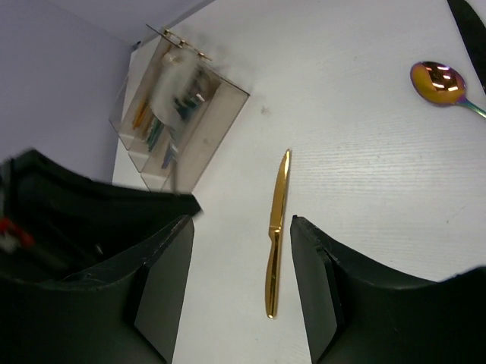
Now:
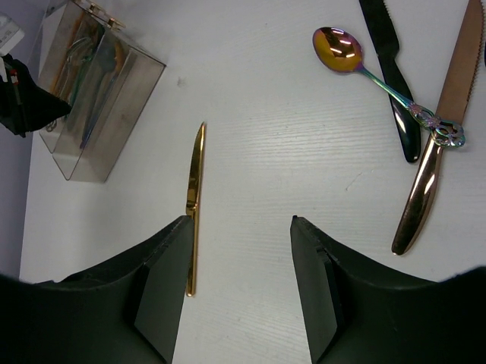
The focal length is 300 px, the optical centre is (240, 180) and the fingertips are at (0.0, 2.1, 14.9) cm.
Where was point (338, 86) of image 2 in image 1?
[437, 118]
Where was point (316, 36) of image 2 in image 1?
[414, 70]
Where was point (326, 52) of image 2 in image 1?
[427, 87]
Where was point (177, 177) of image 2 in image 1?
[259, 200]
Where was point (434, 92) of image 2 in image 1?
out of view
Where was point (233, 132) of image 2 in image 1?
[320, 159]
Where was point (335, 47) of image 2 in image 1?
[437, 82]
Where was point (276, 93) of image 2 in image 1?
[366, 124]
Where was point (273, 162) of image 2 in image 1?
[364, 191]
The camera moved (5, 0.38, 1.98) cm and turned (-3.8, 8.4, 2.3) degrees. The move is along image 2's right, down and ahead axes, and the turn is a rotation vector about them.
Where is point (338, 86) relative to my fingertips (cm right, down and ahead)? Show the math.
Same point in image 1: (437, 118)
Lens distortion: small
With the camera's turn undone = (437, 118) rotated by (3.8, -8.4, -2.3) degrees = (379, 96)
Disparity in x = 379 - 338 = 41 px
Pixels from centre = 379 - 240 = 139 px
Depth = (focal length * move right - pixels from centre * move ahead) / disparity = (300 * 5 - 139 * 1.98) / 41 = (1500 - 275.22) / 41 = 1224.78 / 41 = 29.9 cm
Right of the camera ≈ 9.8 cm
Down from the camera ≈ -9.5 cm
Offset = (right, down, depth) - fingertips = (9.8, -9.5, 29.9) - (0.0, 2.1, 14.9) = (9.8, -11.6, 15.0) cm
Between the fingers? no
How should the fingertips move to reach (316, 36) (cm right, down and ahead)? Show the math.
Same point in image 1: (414, 70)
Lens distortion: small
With the camera's turn undone = (414, 70) rotated by (3.8, -8.4, -2.3) degrees = (359, 50)
Disparity in x = 359 - 316 = 43 px
Pixels from centre = 359 - 240 = 119 px
Depth = (focal length * move right - pixels from centre * move ahead) / disparity = (300 * 5 - 119 * 1.98) / 43 = (1500 - 235.62) / 43 = 1264.38 / 43 = 29.4 cm
Right of the camera ≈ 7.5 cm
Down from the camera ≈ -14.3 cm
Offset = (right, down, depth) - fingertips = (7.5, -14.3, 29.4) - (0.0, 2.1, 14.9) = (7.5, -16.4, 14.5) cm
Between the fingers? no
